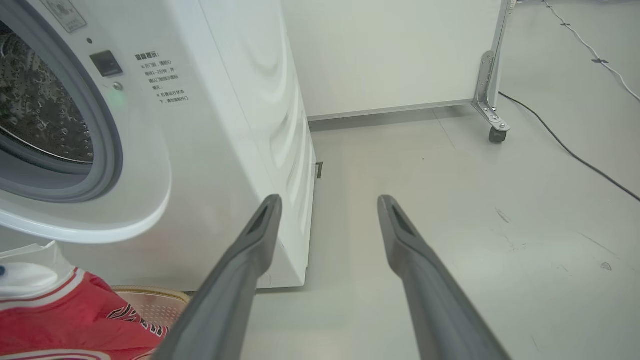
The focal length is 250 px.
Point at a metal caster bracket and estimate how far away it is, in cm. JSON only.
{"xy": [481, 100], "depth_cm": 84.2}
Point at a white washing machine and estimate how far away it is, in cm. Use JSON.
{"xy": [154, 128], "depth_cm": 26.2}
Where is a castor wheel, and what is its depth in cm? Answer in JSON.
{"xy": [496, 135], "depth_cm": 75.0}
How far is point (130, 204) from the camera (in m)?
0.367
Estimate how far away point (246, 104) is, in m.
0.312
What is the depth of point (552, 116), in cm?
82.7
